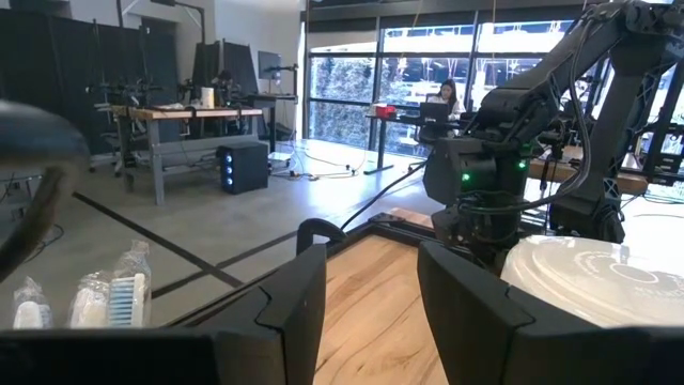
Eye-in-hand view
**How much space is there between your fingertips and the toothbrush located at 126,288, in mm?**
152 mm

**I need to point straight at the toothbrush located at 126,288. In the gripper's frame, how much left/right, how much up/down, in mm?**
left: 128 mm; down: 55 mm

